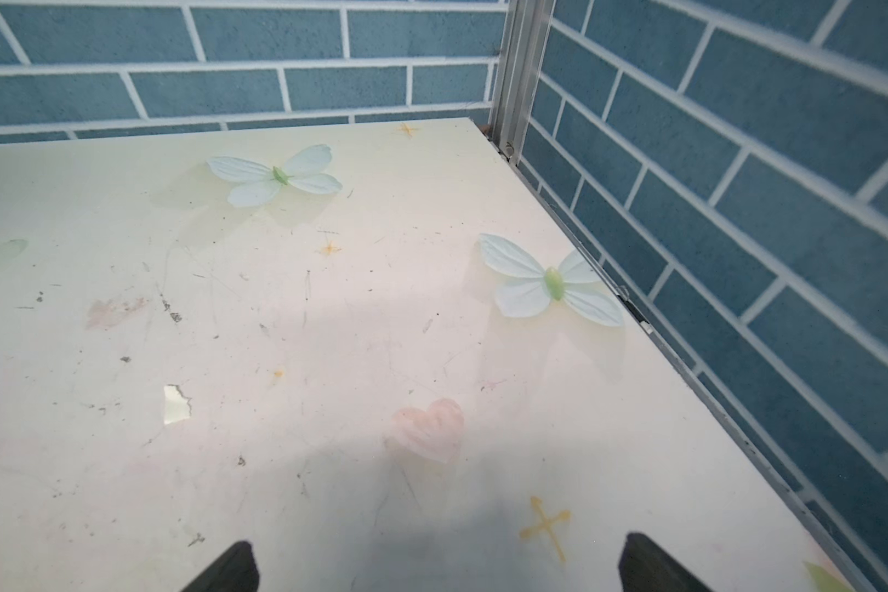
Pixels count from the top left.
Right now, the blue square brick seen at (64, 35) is 44 centimeters from the gripper tips.
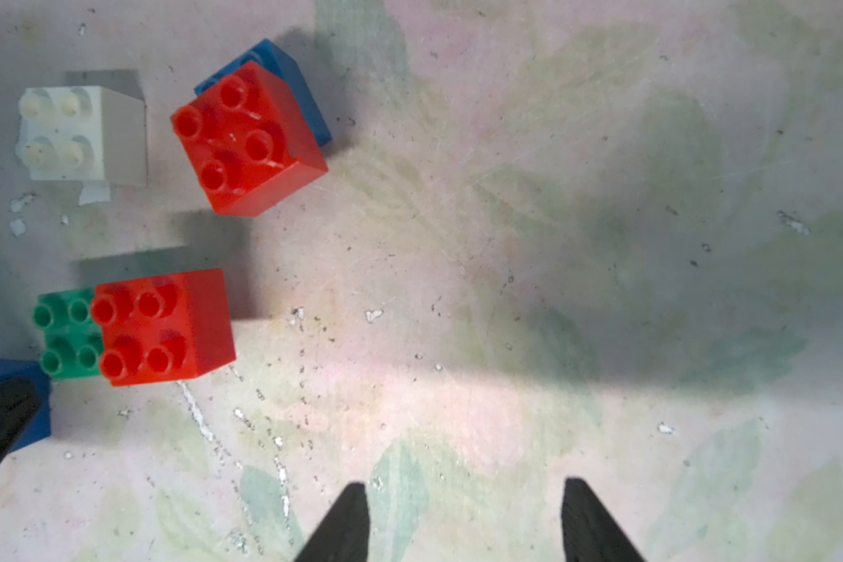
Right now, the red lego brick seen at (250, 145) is 10 centimeters from the gripper tips.
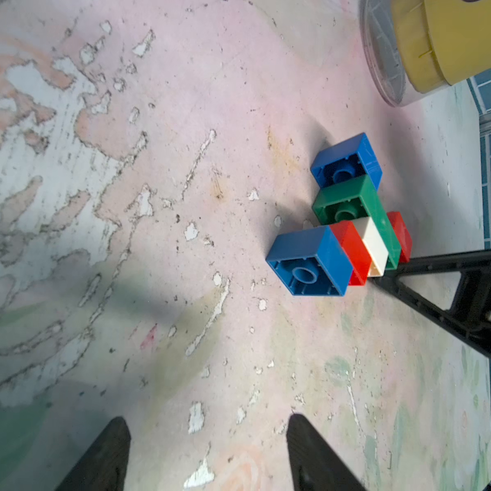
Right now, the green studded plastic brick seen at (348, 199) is 15 centimeters from the gripper tips.
